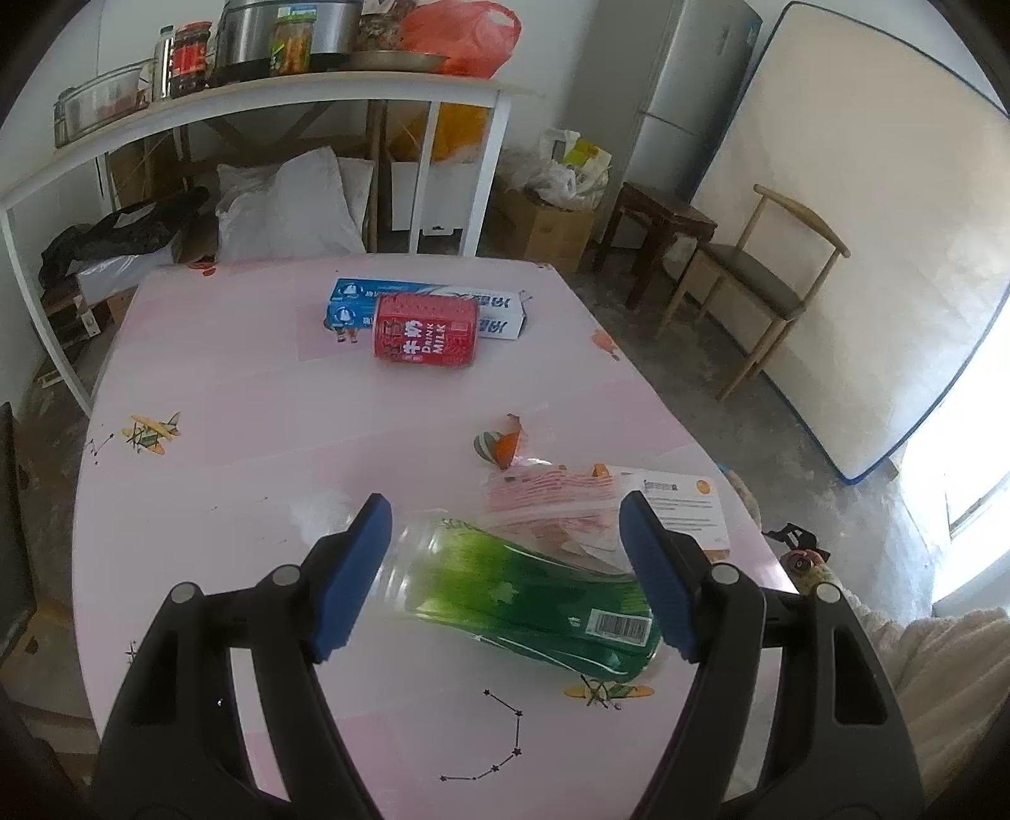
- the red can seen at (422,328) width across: 6.0 centimeters
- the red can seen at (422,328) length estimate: 8.7 centimeters
